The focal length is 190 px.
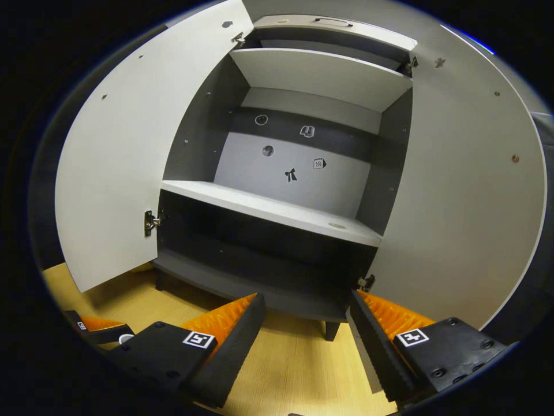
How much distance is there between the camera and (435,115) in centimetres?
16.5

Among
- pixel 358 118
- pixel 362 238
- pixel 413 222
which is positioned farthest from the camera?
pixel 358 118

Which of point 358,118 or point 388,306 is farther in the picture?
point 358,118

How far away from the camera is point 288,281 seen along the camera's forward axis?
17.34 inches

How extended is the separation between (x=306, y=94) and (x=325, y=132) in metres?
0.179

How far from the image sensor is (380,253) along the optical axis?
0.270 m

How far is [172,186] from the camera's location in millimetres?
325

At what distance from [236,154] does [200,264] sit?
38.2cm

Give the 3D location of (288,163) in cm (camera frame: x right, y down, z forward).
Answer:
(3.3, -14.8, 53.0)

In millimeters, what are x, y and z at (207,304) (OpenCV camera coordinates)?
(-208, 302, 428)

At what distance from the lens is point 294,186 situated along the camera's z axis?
0.534 meters

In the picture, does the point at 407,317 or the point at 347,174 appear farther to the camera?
the point at 347,174

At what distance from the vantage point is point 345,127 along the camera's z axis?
0.489 meters

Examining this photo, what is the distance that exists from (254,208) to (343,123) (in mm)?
422

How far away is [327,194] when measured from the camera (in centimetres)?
51.8

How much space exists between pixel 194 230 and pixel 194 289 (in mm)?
208

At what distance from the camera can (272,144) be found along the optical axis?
53.3 centimetres
